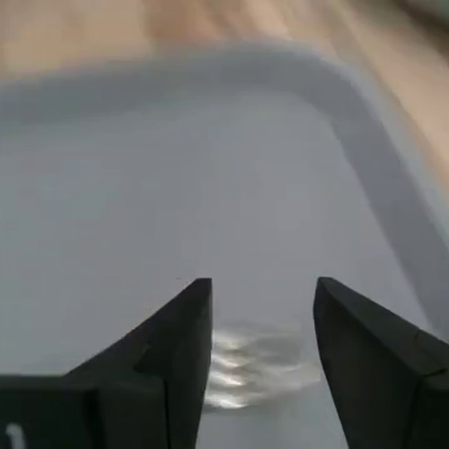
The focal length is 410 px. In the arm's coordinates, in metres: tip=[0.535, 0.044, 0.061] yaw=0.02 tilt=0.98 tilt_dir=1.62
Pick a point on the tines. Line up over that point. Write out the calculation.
Tines: at (251, 362)
Where the gripper would land: (259, 368)
Gap right in the image ≈ -0.003 m
Gap up in the image ≈ 0.003 m
Image right, in the arm's axes = (cos(yaw), sin(yaw)) = (cos(0.02), sin(0.02)) = (1.000, 0.020)
Image up, in the arm's axes = (-sin(yaw), cos(yaw)) = (-0.020, 1.000)
Move = gap right × image right + gap up × image up = -0.003 × (1.000, 0.020) + 0.003 × (-0.020, 1.000) = (-0.003, 0.003) m
Goal = tip + move = (0.535, 0.044) + (-0.003, 0.003) = (0.532, 0.047) m
Distance to move = √((-0.003)² + 0.003²) = 0.004 m
Already lined up (within 0.02 m)? 0.004 < 0.02, so yes
